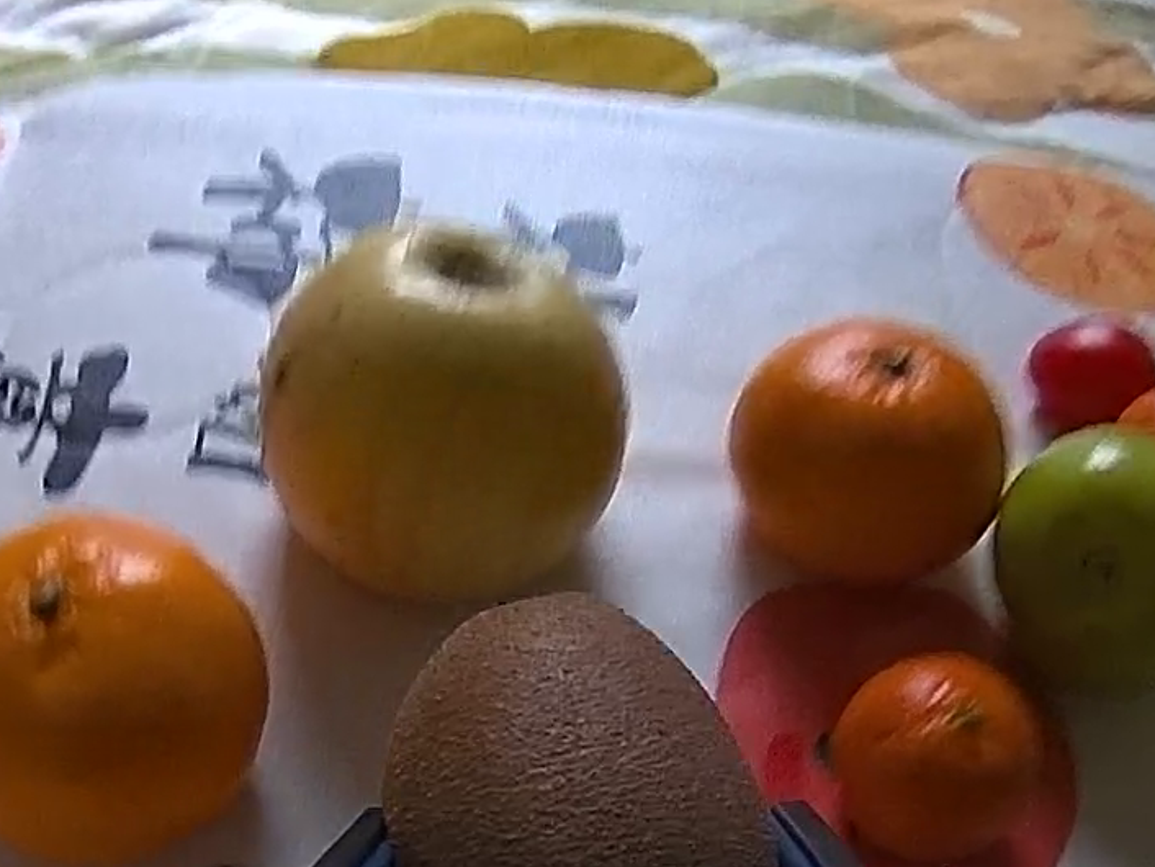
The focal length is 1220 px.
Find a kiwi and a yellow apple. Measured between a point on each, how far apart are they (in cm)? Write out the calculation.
Kiwi: pixel (570, 794), depth ~ 12.6 cm
Yellow apple: pixel (442, 380), depth ~ 21.4 cm
Difference in the image plane ~ 6.1 cm
Depth difference = 21.4 - 12.6 = 8.8 cm
Total distance = sqrt(difference in the image plane**2 + depth difference**2) = sqrt(6.1**2 + 8.8**2) = 10.7 cm
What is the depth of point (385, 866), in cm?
13.2
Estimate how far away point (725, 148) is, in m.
0.36
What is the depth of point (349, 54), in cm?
75.2
